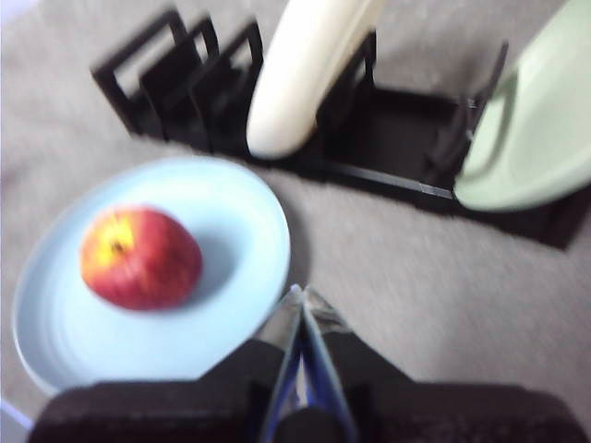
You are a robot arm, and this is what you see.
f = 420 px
Operator: How far is the point at [319, 68] from where the picture was taken, in inches? Round it.
Robot: 9 inches
Operator: Can you tell how far the point at [381, 397] is from the camera, in inches? Round it.
Robot: 2 inches
Operator: camera distance: the point at [224, 157] less than the point at [173, 364]? Write 1 for yes and 0 for no.
Robot: 0
Operator: How far away does the point at [161, 377] sit from the point where this was shot, in inches? Round it.
Robot: 10 inches
Operator: quick q: the point at [36, 77] under 50 inches from the cam? Write 1 for yes and 0 for no.
Robot: 1
Operator: How far does the camera sit from the point at [148, 366], in inches? Round it.
Robot: 11 inches
